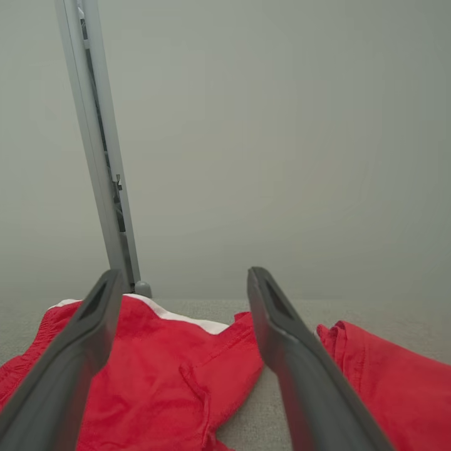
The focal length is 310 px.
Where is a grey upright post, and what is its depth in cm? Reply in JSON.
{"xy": [100, 157], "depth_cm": 63.3}
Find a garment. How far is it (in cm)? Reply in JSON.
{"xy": [131, 383], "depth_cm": 25.5}
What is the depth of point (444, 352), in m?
0.301
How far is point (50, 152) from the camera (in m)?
0.639
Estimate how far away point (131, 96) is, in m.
0.578
